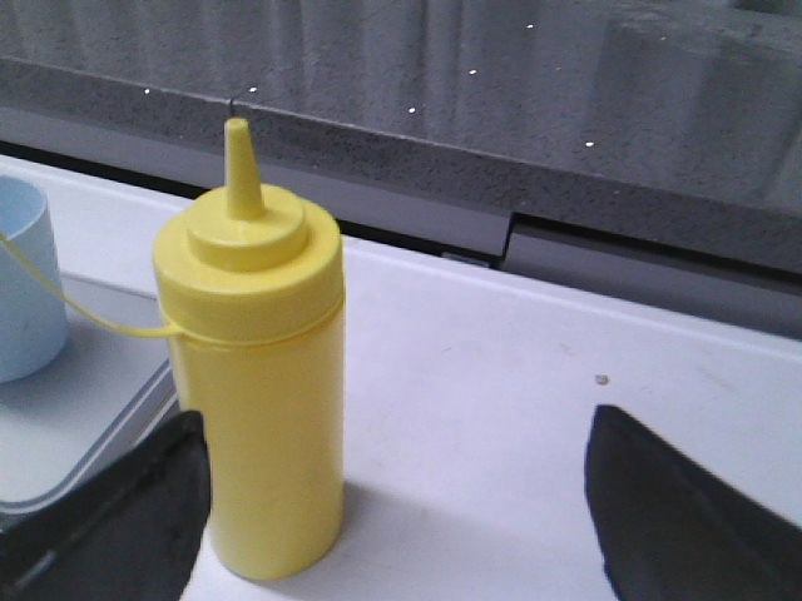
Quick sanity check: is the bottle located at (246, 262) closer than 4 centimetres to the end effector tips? no
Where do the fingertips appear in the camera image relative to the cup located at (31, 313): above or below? below
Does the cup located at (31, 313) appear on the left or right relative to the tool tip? left
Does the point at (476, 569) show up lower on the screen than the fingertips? yes
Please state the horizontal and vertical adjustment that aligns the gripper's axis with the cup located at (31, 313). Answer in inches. 6.9 inches left, 1.7 inches down
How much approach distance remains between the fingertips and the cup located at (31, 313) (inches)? 6.7 inches
